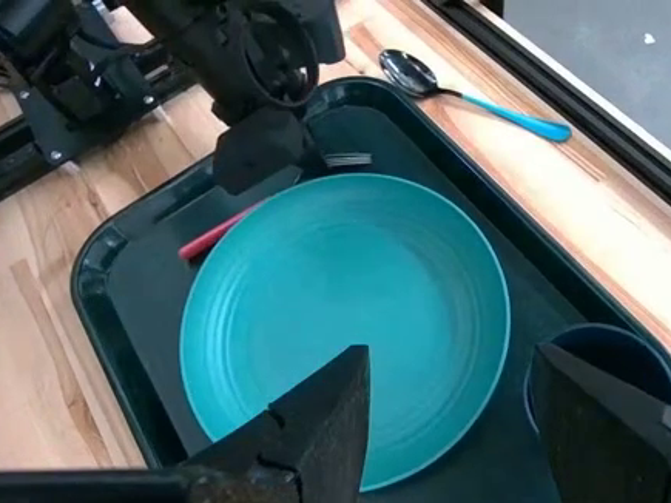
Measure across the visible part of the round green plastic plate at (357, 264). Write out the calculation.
True span ≈ 25.4 cm
Opposite edges: (198, 273), (498, 373)
Span in the image = √((498 - 198)² + (373 - 273)²) = 316 px
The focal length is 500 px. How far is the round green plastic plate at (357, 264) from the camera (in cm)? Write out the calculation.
Distance from the camera = focal length · true span / span in the image = 500 · 25.4 / 316 = 40.2 cm
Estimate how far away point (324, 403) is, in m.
0.07
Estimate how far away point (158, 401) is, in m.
0.40
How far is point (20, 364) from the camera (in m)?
0.43
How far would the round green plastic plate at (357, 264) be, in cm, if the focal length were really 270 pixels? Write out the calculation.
Distance from the camera = focal length · true span / span in the image = 270 · 25.4 / 316 = 21.7 cm
